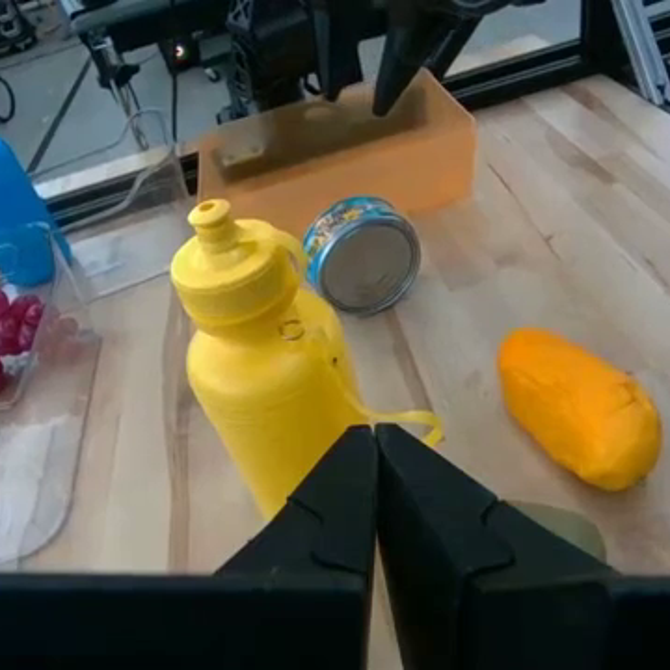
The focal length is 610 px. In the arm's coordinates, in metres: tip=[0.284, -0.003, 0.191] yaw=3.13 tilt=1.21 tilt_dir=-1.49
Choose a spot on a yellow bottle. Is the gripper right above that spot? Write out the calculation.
Yellow bottle: pixel (259, 354)
Going straight down, the gripper lands: below the image
Offset right in the image: about -0.053 m
Offset up in the image: about 0.109 m
Image right, in the arm's axes = (cos(yaw), sin(yaw)) = (cos(3.13), sin(3.13)) = (-1.000, 0.012)
Image up, in the arm's axes = (-sin(yaw), cos(yaw)) = (-0.012, -1.000)
Move = offset right * image right + offset up * image up = -0.053 * (-1.000, 0.012) + 0.109 * (-0.012, -1.000) = (0.052, -0.110) m
Goal = tip + move = (0.284, -0.003) + (0.052, -0.110) = (0.336, -0.113) m
Length of the move = sqrt(0.052^2 + (-0.110)^2) = 0.122 m
Lined up (within 0.02 m)? 0.122 >= 0.02, so no
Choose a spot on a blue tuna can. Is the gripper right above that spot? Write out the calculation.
Blue tuna can: pixel (360, 259)
Going straight down, the gripper lands: below the image
Offset right in the image: about -0.021 m
Offset up in the image: about 0.296 m
Image right, in the arm's axes = (cos(yaw), sin(yaw)) = (cos(3.13), sin(3.13)) = (-1.000, 0.012)
Image up, in the arm's axes = (-sin(yaw), cos(yaw)) = (-0.012, -1.000)
Move = offset right * image right + offset up * image up = -0.021 * (-1.000, 0.012) + 0.296 * (-0.012, -1.000) = (0.017, -0.296) m
Goal = tip + move = (0.284, -0.003) + (0.017, -0.296) = (0.301, -0.299) m
Length of the move = sqrt(0.017^2 + (-0.296)^2) = 0.296 m
Lined up (within 0.02 m)? 0.296 >= 0.02, so no
